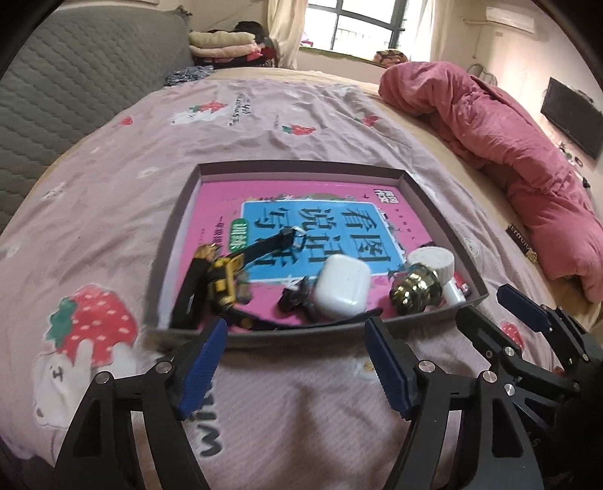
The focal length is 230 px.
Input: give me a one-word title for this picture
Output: clutter
Input: Is the separation between the pink book at (226, 196) and the camera under 390 millimeters? True or false?
Output: true
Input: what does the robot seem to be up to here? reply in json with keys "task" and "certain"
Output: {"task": "picking up or sorting small items in a tray", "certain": false}
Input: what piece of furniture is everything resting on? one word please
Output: bed
Input: How much distance lies between the spot at (442, 242) and the pink book at (226, 196), point to point, in mm? Leave out the unit.
Output: 272
